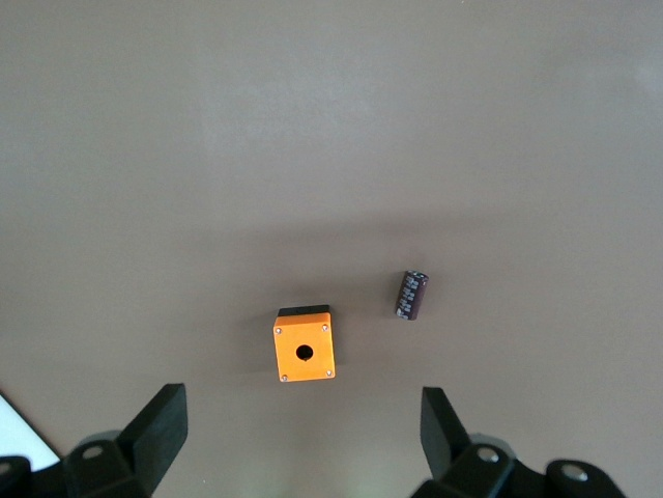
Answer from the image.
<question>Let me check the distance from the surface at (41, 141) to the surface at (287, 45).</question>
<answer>33.7 centimeters</answer>
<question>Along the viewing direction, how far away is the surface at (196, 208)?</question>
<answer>53.1 centimeters</answer>
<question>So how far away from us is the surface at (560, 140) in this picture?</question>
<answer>52.1 centimeters</answer>
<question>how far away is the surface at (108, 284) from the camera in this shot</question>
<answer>55.1 centimeters</answer>
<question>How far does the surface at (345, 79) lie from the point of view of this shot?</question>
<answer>50.0 centimeters</answer>
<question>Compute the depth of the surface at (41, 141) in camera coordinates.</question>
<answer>50.8 centimeters</answer>
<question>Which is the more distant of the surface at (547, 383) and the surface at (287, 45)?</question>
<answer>The surface at (547, 383)</answer>
